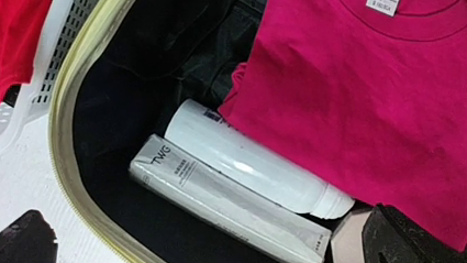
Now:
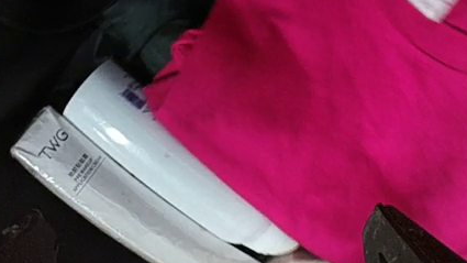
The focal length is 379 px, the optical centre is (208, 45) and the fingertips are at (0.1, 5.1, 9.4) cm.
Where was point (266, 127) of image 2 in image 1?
[303, 111]
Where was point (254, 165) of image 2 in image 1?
[301, 138]
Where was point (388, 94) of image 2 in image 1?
[380, 72]
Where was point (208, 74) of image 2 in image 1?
[258, 86]
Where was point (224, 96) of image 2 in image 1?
[271, 97]
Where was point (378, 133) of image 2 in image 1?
[383, 101]
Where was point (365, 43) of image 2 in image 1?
[354, 44]
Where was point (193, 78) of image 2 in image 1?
[249, 90]
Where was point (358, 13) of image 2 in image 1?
[344, 27]
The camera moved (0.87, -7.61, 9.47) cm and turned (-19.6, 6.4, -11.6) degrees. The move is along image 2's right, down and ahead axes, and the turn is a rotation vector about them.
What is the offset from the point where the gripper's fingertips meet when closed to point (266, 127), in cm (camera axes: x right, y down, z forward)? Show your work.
In image 1: (303, 111)
Lens distortion: small
With the camera's turn undone = (303, 111) rotated by (19.6, -6.4, 11.6) degrees = (257, -6)
Disparity in y = -6 - 127 = -133 px
Pixels from centre = -6 - 45 = -51 px
Depth = (focal length * move down - pixels from centre * move ahead) / disparity = (379 * (-7.61) - (-51) * 9.47) / (-133) = (-2884.19 - (-482.97)) / (-133) = -2401.22 / (-133) = 18.1 cm
Right of the camera = (x - centre x) * depth / focal length = (266 - 208) * 18.1 / 379 = 2.8 cm
Down from the camera = (y - centre y) * depth / focal length = (127 - 45) * 18.1 / 379 = 3.9 cm
Offset = (right, down, depth) - fingertips = (2.8, 3.9, 18.1) - (0.1, 5.1, 9.4) = (2.7, -1.2, 8.7) cm
Between the fingers? no
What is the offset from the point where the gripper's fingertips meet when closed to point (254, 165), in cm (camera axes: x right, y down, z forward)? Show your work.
In image 1: (301, 138)
Lens distortion: small
With the camera's turn undone = (301, 138) rotated by (19.6, -6.4, 11.6) degrees = (248, 18)
Disparity in y = 18 - 165 = -147 px
Pixels from centre = 18 - 45 = -27 px
Depth = (focal length * move down - pixels from centre * move ahead) / disparity = (379 * (-7.61) - (-27) * 9.47) / (-147) = (-2884.19 - (-255.69)) / (-147) = -2628.5 / (-147) = 17.9 cm
Right of the camera ~ 2.2 cm
Down from the camera ~ 5.9 cm
Offset = (right, down, depth) - fingertips = (2.2, 5.9, 17.9) - (0.1, 5.1, 9.4) = (2.1, 0.8, 8.5) cm
Between the fingers? no
